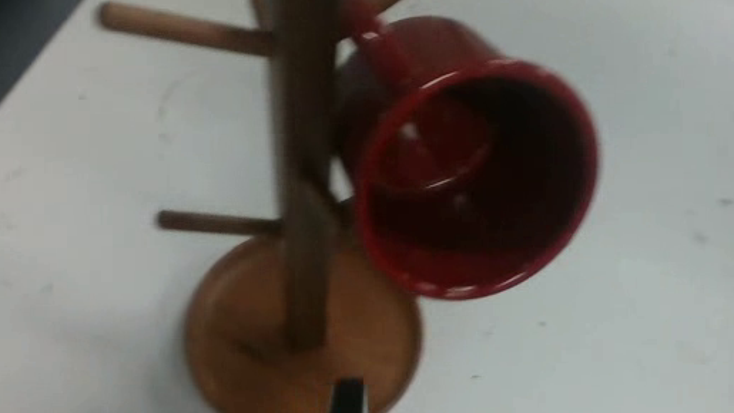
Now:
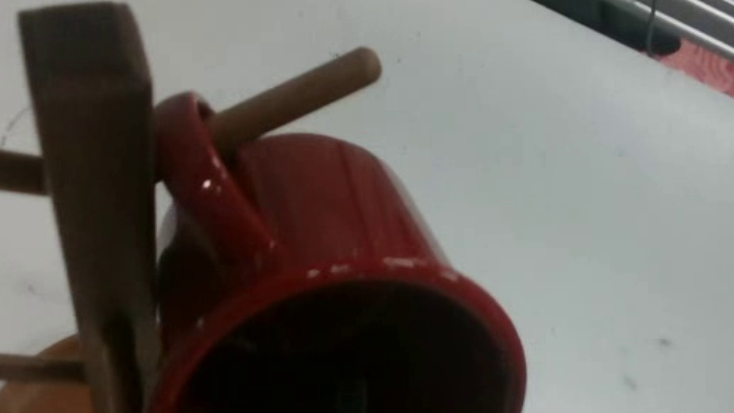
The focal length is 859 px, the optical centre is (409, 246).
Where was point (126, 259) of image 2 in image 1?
[316, 103]
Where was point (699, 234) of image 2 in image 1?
out of view
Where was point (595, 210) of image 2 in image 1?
[652, 102]
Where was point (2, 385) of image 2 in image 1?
[194, 285]
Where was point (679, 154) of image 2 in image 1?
[722, 47]
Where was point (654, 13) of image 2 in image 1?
out of view
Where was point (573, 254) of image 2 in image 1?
[637, 140]
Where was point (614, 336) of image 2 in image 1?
[681, 202]
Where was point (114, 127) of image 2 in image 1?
out of view
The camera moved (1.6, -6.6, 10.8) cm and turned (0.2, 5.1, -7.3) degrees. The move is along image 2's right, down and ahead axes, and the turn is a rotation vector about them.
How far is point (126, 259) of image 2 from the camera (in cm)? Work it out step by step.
In image 1: (316, 103)
Lens distortion: small
Without the rotation = (316, 103) rotated by (-0.2, -5.1, 7.3) degrees = (257, 89)
Parallax in y = 89 - 259 = -170 px
Pixels from centre = 89 - 246 = -157 px
Depth = (focal length × move down - pixels from centre × move ahead) / parallax = (859 × (-6.6) - (-157) × 10.8) / (-170) = (-5669.4 - (-1695.6)) / (-170) = -3973.8 / (-170) = 23.4 cm
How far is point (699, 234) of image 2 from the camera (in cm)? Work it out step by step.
In image 1: out of view, so can't triangulate
Depth ≈ 60.9 cm
